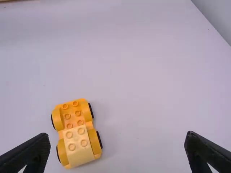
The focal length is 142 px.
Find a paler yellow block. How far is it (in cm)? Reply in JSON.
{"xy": [78, 139], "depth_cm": 18.5}
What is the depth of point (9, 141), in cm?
21.2
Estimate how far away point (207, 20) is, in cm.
38.7
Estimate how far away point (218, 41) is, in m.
0.351
